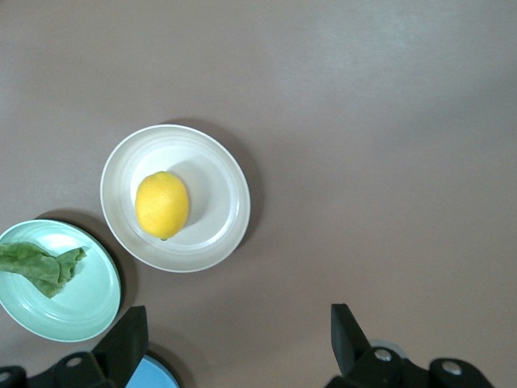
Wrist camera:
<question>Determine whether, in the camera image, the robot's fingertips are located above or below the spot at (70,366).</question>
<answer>above</answer>
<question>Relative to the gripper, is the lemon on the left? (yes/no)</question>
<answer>yes</answer>
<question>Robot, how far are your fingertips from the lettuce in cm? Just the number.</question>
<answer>42.2</answer>
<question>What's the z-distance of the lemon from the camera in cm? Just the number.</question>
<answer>36.0</answer>
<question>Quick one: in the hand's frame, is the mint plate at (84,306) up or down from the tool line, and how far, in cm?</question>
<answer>14.6 down</answer>
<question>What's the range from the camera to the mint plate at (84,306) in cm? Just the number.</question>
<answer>47.4</answer>
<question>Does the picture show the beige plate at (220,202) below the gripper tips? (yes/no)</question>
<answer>no</answer>
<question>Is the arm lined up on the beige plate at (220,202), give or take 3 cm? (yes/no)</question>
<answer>no</answer>
